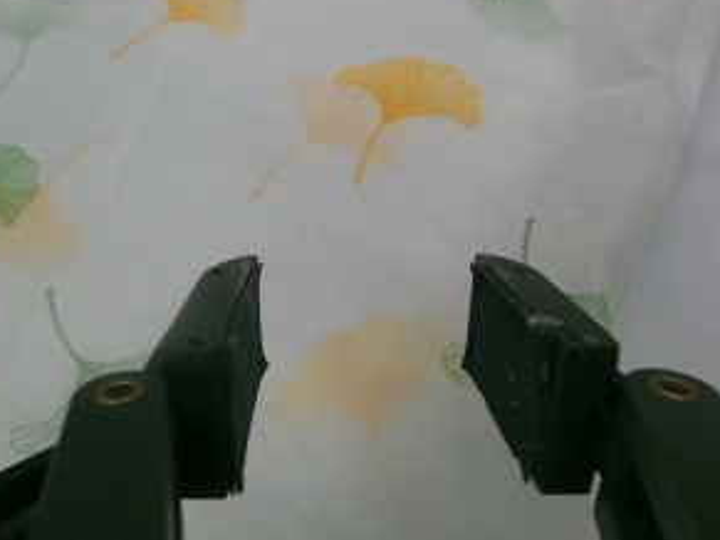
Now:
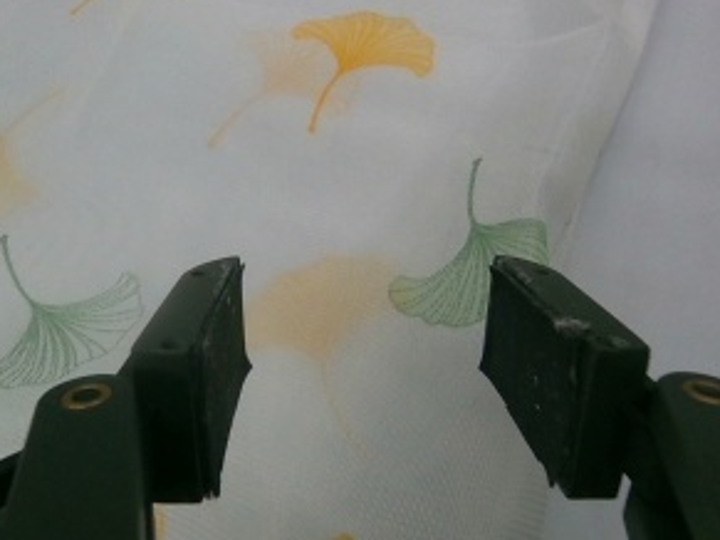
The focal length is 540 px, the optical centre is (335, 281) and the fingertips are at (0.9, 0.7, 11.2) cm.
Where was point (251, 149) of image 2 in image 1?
[295, 202]
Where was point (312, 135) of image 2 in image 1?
[358, 188]
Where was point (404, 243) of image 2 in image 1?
[456, 307]
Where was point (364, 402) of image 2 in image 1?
[420, 473]
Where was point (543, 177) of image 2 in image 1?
[601, 239]
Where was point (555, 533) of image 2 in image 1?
out of view
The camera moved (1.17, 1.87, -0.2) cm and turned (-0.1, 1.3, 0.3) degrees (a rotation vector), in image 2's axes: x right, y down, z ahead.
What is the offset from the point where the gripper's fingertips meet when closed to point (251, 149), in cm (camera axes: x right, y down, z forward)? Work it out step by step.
Match in image 1: (295, 202)
Lens distortion: small
Without the rotation = (295, 202) rotated by (0.1, -1.3, -0.3) degrees = (282, 201)
Parallax in y = 201 - 149 = 52 px
Pixels from centre = 201 - 281 = -80 px
Depth = (focal length * move down - pixels from centre * move ahead) / parallax = (540 * 1.87 - (-80) * (-0.2)) / 52 = (1009.8 - 16) / 52 = 993.8 / 52 = 19.1 cm
Right of the camera = (x - centre x) * depth / focal length = (251 - 335) * 19.1 / 540 = -3.0 cm
Down from the camera = (y - centre y) * depth / focal length = (149 - 281) * 19.1 / 540 = -4.7 cm
Offset = (right, down, depth) - fingertips = (-3.0, -4.7, 19.1) - (0.9, 0.7, 11.2) = (-3.9, -5.4, 7.9) cm
Would the fingertips close on that exact spot? no
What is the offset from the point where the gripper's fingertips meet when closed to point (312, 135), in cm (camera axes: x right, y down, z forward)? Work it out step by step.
Match in image 1: (358, 188)
Lens distortion: small
Without the rotation = (358, 188) rotated by (0.1, -1.3, -0.3) degrees = (345, 187)
Parallax in y = 187 - 135 = 52 px
Pixels from centre = 187 - 281 = -94 px
Depth = (focal length * move down - pixels from centre * move ahead) / parallax = (540 * 1.87 - (-94) * (-0.2)) / 52 = (1009.8 - 18.8) / 52 = 991 / 52 = 19.1 cm
Right of the camera = (x - centre x) * depth / focal length = (312 - 335) * 19.1 / 540 = -0.8 cm
Down from the camera = (y - centre y) * depth / focal length = (135 - 281) * 19.1 / 540 = -5.2 cm
Offset = (right, down, depth) - fingertips = (-0.8, -5.2, 19.1) - (0.9, 0.7, 11.2) = (-1.7, -5.9, 7.9) cm
Would the fingertips close on that exact spot? no
